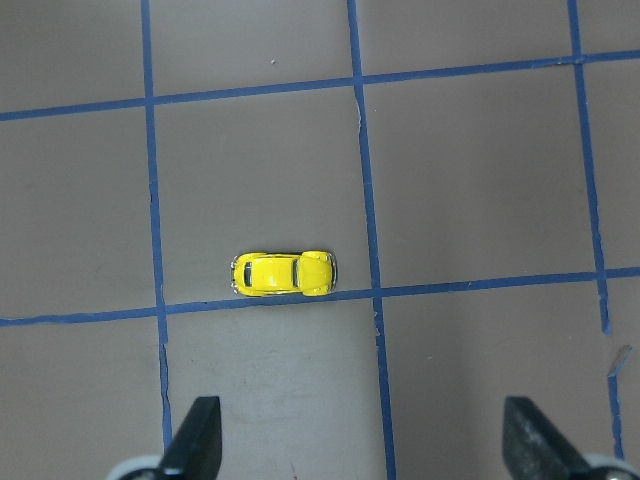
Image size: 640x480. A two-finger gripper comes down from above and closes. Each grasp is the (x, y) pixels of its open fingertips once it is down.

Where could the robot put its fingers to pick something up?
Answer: [[285, 248], [286, 302]]

